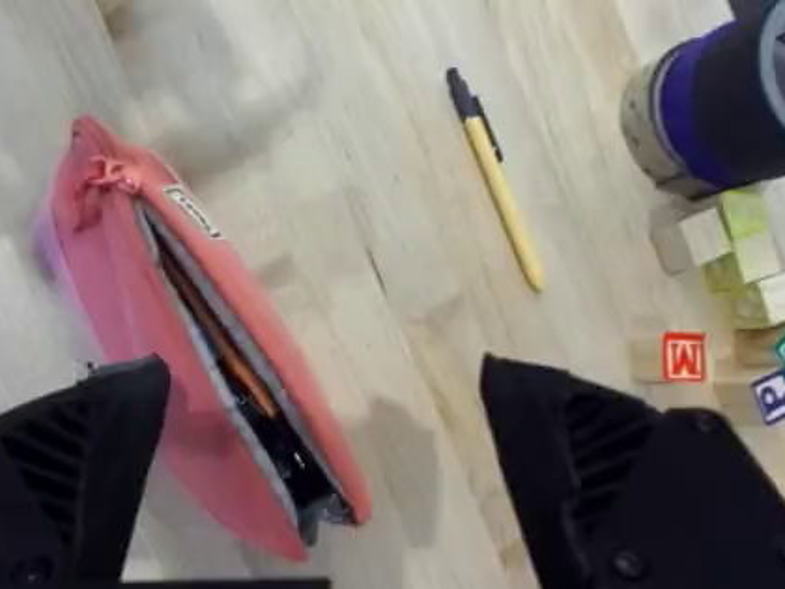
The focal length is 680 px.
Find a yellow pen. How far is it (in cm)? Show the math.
Position in the image: (468, 103)
Opposite edges: (453, 67), (542, 289)
Apparent size = √((542 − 453)² + (289 − 67)²) = 239 px
Actual size ≈ 14.7 cm
Depth = focal length × actual size / apparent size = 680 × 14.7 / 239 = 41.8 cm
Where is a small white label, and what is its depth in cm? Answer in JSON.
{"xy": [176, 193], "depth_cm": 31.1}
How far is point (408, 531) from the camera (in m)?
0.397
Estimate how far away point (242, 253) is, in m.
0.389
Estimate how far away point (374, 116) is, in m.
0.413
